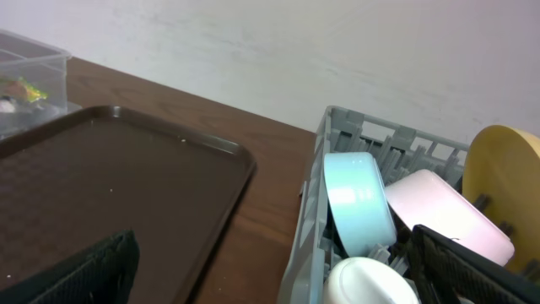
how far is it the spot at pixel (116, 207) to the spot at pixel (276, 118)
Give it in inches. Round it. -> 15 in
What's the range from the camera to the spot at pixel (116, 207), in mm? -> 303 mm
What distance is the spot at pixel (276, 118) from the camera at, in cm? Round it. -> 62 cm
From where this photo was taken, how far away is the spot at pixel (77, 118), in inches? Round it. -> 17 in
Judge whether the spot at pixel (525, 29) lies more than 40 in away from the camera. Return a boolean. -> False
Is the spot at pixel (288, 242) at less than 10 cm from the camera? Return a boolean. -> False
